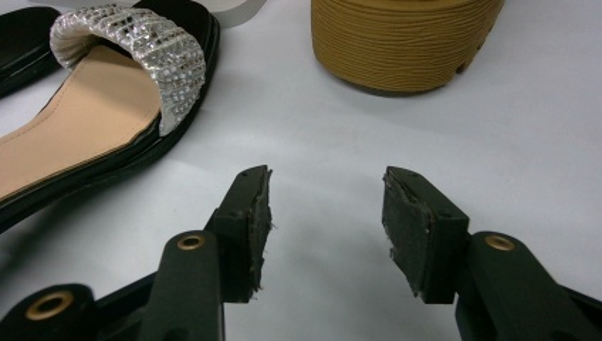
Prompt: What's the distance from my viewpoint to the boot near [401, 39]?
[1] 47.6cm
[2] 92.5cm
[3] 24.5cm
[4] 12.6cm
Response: [4] 12.6cm

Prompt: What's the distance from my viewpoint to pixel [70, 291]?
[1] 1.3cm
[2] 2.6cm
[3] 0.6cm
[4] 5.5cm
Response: [4] 5.5cm

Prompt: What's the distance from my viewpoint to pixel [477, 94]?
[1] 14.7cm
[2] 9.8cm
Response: [1] 14.7cm

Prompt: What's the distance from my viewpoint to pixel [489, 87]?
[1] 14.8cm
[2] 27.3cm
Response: [1] 14.8cm

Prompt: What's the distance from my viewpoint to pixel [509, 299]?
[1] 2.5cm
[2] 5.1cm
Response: [2] 5.1cm

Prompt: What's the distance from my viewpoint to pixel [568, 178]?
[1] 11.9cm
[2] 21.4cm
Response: [1] 11.9cm

